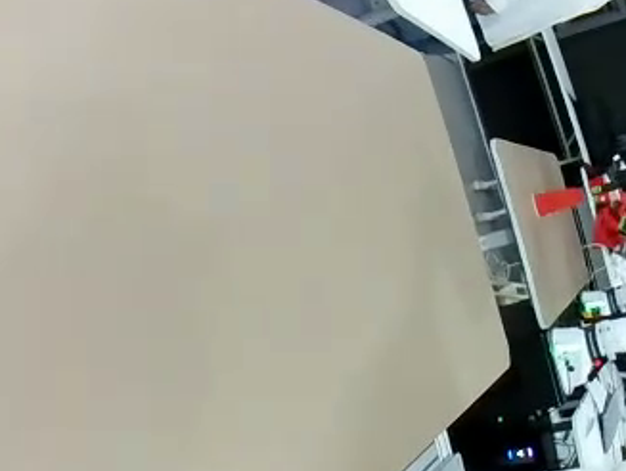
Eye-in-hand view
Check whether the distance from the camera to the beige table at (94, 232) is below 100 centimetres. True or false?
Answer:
true
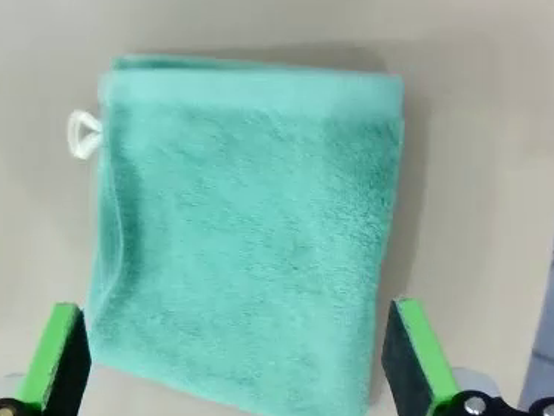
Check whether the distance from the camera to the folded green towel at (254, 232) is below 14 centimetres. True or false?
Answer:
false
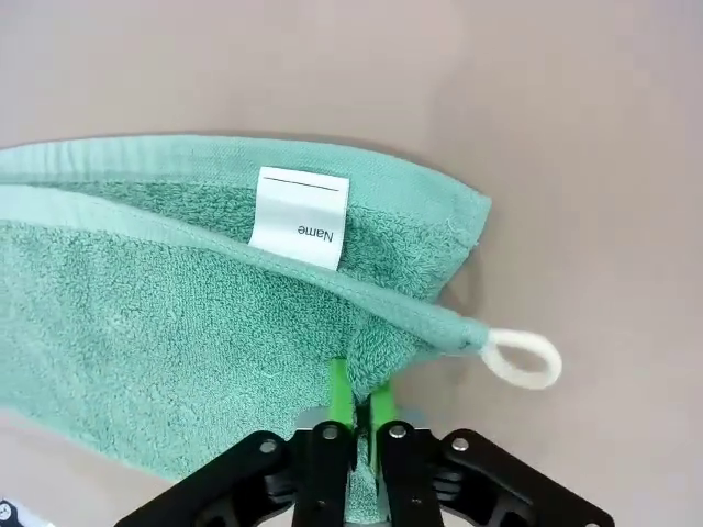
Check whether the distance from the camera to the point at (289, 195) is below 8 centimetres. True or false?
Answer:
false
